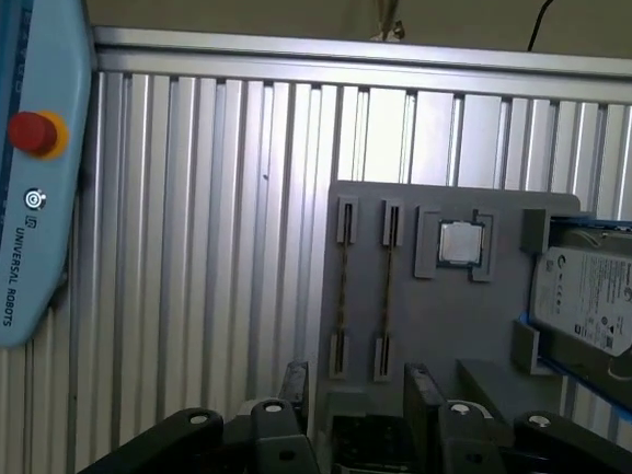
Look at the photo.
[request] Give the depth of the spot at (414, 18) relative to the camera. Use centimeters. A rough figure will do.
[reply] I'd say 111 cm.
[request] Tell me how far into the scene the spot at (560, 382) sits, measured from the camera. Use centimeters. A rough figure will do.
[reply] Approximately 36 cm.
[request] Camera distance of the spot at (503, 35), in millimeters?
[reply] The spot at (503, 35) sits about 1098 mm away.
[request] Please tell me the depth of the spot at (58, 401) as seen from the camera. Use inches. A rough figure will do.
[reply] It's roughly 15 in from the lens.
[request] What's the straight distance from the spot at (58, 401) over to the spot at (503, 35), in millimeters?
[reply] It's about 1206 mm.
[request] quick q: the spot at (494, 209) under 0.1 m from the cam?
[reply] Nope.
